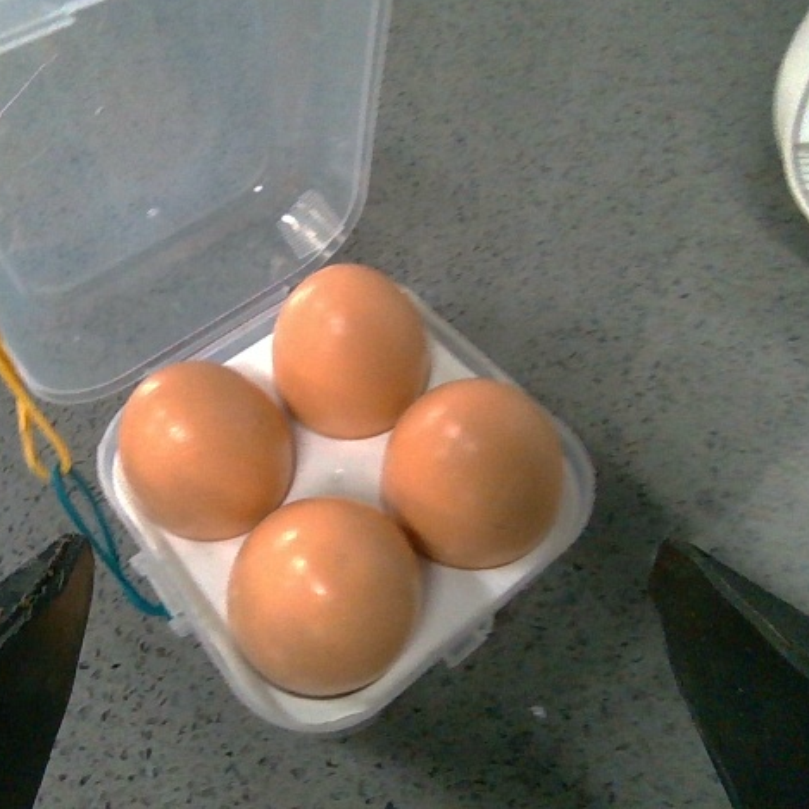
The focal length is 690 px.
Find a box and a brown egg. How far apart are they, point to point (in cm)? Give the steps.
Box: at (30, 135), depth ~ 13.3 cm
Brown egg: at (325, 589), depth ~ 13.2 cm
Difference across the image ~ 10.5 cm
Depth difference = 13.3 - 13.2 = 0.1 cm
Total distance = sqrt(difference across the image**2 + depth difference**2) = sqrt(10.5**2 + 0.1**2) = 10.5 cm
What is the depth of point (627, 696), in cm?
17.1
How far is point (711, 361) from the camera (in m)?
0.221
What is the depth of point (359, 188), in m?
0.183
